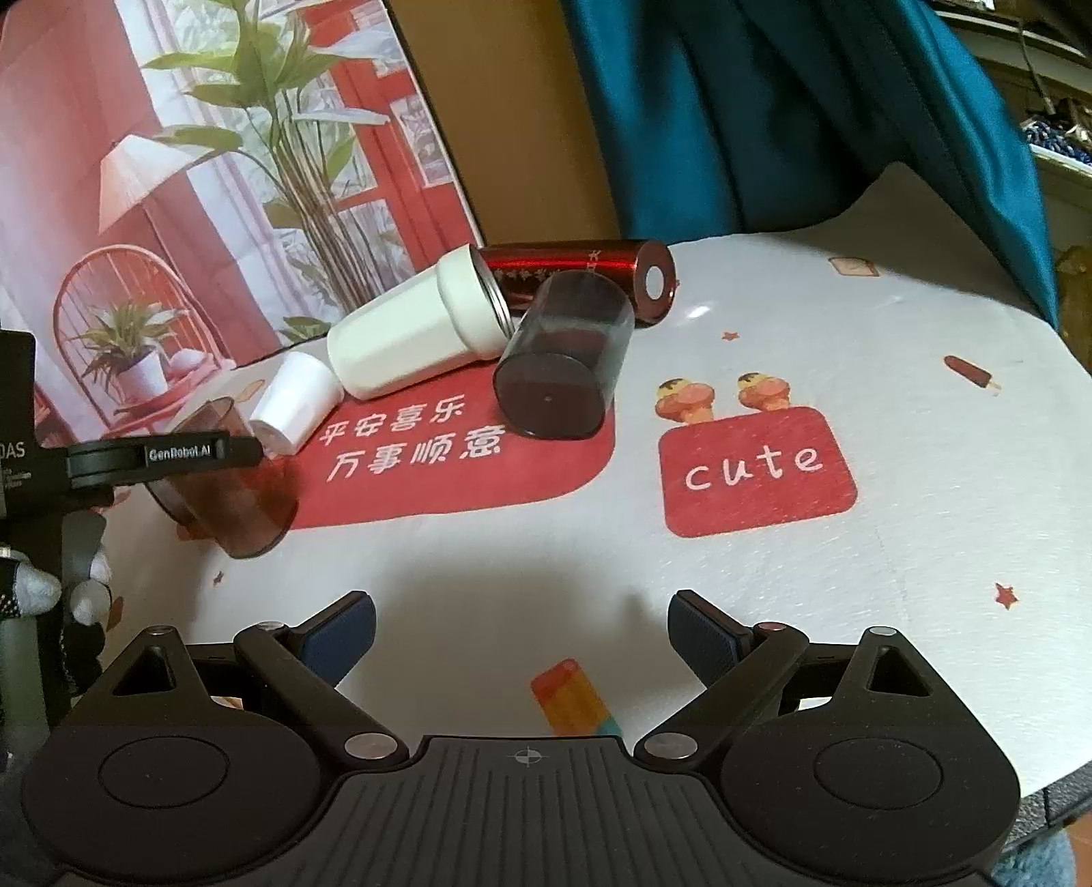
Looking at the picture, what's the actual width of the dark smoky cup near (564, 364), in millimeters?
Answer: 62 millimeters
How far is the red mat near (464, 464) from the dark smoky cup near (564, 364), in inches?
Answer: 3.6 inches
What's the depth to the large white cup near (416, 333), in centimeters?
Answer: 34.7 centimeters
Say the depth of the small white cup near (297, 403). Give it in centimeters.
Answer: 36.6 centimeters
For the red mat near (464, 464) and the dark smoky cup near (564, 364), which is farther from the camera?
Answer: The red mat
